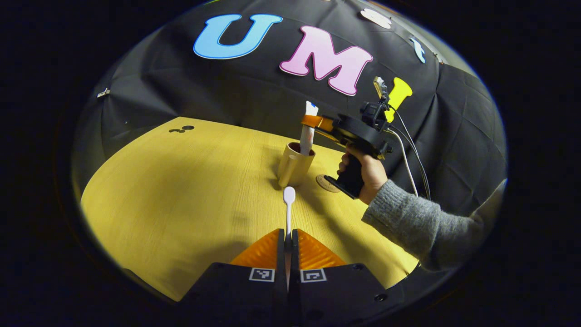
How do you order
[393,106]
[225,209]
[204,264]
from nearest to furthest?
[204,264], [225,209], [393,106]

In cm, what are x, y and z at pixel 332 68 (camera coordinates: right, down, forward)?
(16.9, -45.4, 43.9)

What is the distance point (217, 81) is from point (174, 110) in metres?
0.27

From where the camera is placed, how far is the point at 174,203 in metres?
0.19

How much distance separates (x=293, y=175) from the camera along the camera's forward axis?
34.2cm

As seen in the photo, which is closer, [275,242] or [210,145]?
[275,242]

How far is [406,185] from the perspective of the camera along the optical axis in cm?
77.2

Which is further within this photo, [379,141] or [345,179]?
[345,179]

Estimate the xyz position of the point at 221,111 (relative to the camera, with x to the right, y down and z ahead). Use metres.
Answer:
(-0.295, -0.277, 0.536)

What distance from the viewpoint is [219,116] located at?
1.814 feet

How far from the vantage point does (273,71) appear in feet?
1.44

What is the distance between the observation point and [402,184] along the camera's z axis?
0.79 metres

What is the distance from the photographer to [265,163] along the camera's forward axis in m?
0.42

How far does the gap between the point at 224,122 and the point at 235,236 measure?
56.5cm

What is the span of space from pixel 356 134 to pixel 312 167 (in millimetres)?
310

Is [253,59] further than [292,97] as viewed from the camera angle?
No

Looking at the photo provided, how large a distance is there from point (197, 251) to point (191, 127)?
52.1cm

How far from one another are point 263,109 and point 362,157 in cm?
48.8

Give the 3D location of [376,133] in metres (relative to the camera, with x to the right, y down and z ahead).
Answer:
(0.124, -0.055, 0.177)

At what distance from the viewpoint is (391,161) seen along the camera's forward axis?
2.742ft

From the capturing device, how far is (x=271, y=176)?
374 millimetres

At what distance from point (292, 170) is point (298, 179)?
55mm

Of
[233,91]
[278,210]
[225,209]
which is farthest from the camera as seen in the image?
[233,91]
